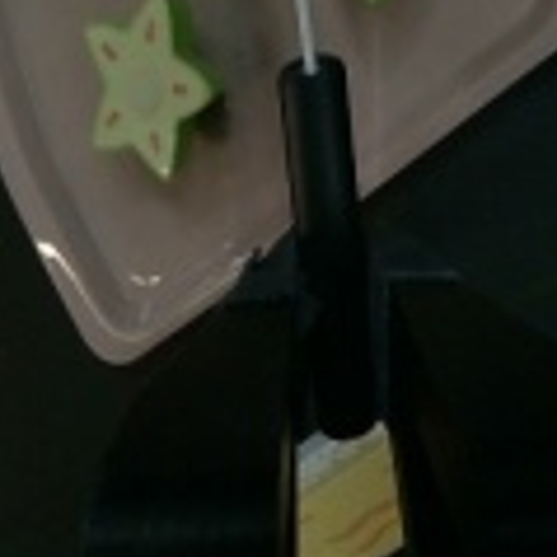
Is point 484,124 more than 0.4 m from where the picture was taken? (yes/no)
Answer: no
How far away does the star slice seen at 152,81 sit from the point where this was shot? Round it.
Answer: 0.24 m
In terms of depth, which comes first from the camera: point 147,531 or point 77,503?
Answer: point 147,531
